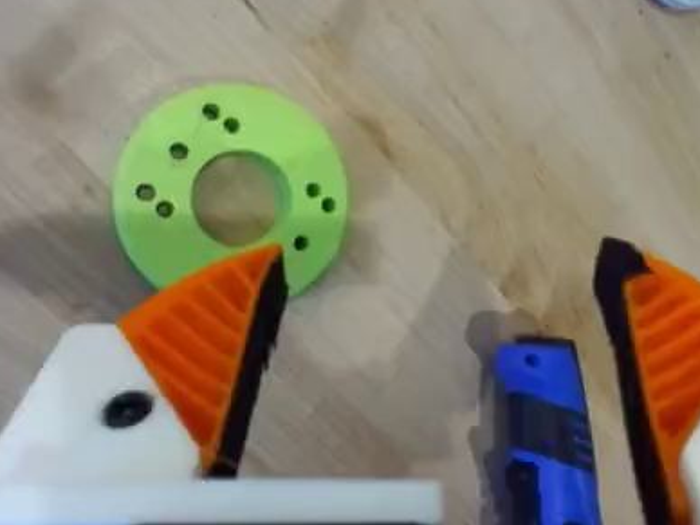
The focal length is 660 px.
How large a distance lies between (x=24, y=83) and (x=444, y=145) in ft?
0.564

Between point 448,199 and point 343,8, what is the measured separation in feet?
0.323

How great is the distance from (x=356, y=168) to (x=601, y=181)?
0.474 feet

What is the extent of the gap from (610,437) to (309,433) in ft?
0.577

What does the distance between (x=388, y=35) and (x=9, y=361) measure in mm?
200

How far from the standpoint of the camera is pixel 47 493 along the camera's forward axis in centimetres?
12.0

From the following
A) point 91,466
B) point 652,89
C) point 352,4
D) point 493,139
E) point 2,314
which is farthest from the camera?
point 652,89

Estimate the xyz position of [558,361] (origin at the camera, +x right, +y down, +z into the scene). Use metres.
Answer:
(0.095, 0.045, 0.294)

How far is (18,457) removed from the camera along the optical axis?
0.418 ft

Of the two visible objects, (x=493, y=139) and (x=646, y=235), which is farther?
(x=646, y=235)

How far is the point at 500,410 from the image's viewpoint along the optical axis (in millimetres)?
316

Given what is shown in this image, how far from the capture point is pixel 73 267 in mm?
254

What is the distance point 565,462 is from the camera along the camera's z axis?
0.270 m

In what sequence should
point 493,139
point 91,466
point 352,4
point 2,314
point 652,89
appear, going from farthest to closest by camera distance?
1. point 652,89
2. point 493,139
3. point 352,4
4. point 2,314
5. point 91,466

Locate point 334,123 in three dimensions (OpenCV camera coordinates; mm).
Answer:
(-6, -61, 289)

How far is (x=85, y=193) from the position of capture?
0.254 metres

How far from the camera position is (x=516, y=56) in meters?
0.323

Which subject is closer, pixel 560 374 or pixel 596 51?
pixel 560 374

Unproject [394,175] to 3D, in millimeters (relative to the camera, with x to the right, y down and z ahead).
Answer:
(21, -40, 300)

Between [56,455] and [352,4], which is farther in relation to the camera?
[352,4]

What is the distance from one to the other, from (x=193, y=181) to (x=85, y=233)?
4.4cm

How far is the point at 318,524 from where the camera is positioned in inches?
4.21

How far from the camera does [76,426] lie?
133 millimetres
